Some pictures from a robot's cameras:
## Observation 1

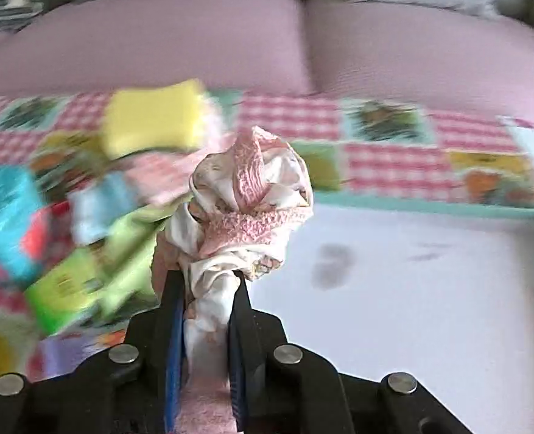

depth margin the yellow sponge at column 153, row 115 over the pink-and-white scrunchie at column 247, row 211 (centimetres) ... 21
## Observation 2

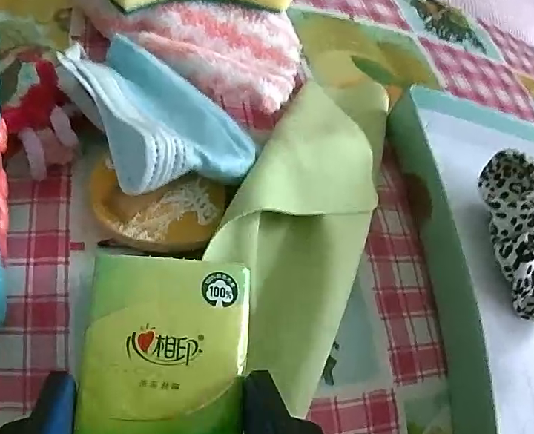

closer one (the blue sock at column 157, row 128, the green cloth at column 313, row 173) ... blue sock
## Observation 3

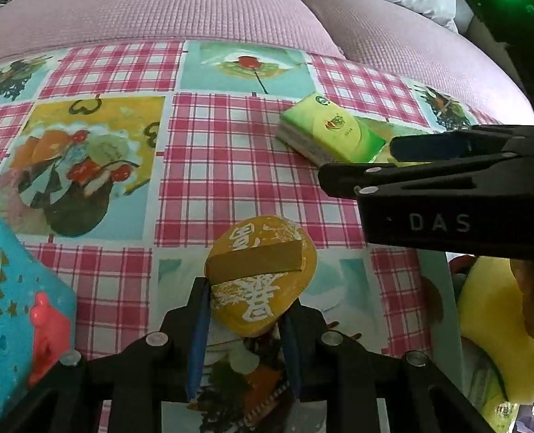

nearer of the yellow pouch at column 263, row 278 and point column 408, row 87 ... yellow pouch at column 263, row 278
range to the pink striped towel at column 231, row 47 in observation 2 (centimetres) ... 21
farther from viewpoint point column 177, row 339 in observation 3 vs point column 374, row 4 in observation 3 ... point column 374, row 4 in observation 3
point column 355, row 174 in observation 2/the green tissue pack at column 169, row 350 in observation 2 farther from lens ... point column 355, row 174 in observation 2
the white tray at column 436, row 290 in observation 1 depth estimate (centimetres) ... 28
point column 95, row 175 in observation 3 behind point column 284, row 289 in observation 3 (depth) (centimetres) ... 5
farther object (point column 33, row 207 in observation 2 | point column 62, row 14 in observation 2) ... point column 62, row 14 in observation 2
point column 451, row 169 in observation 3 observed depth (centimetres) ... 8
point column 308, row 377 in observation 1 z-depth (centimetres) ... 7
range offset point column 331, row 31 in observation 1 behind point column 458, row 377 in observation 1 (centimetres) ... 43
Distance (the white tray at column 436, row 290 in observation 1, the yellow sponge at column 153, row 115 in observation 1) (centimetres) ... 29
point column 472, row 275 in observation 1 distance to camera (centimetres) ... 28
